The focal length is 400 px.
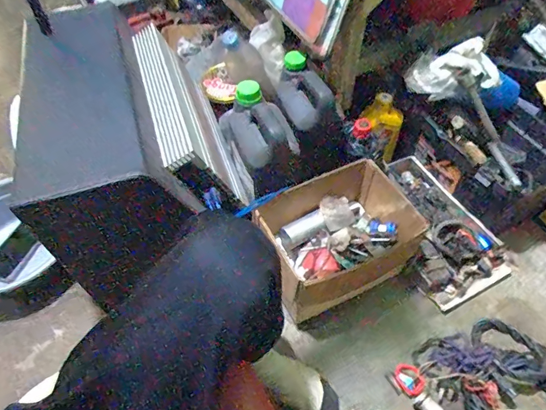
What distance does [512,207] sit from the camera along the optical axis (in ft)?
2.944

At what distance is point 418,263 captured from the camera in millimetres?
825

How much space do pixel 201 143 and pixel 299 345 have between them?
44.0cm

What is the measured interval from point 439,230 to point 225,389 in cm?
55.3

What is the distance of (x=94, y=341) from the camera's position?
16.48 inches

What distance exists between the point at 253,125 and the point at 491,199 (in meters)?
0.558

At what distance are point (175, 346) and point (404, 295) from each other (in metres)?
0.517

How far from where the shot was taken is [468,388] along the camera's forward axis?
0.712m

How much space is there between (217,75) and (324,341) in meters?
0.725

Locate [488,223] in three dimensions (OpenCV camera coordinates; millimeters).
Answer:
(491, 43, 921)

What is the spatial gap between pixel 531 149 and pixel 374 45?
0.399 m

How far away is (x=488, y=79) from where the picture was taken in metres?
0.763

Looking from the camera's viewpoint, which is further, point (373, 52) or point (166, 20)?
point (166, 20)

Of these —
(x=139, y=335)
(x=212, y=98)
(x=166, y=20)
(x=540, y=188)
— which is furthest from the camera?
(x=166, y=20)

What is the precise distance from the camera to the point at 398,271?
82.3cm

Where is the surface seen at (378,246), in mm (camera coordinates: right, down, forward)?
(213, 84, 809)

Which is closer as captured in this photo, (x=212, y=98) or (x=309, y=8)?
(x=309, y=8)

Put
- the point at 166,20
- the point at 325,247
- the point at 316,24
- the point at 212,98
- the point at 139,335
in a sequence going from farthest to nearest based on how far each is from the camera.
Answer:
the point at 166,20 → the point at 212,98 → the point at 325,247 → the point at 316,24 → the point at 139,335

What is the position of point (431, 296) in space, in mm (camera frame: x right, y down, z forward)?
(330, 191, 838)

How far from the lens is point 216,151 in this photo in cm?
73.0

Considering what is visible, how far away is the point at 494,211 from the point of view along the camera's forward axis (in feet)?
2.981

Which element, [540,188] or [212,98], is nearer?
[540,188]

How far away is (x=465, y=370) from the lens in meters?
0.740
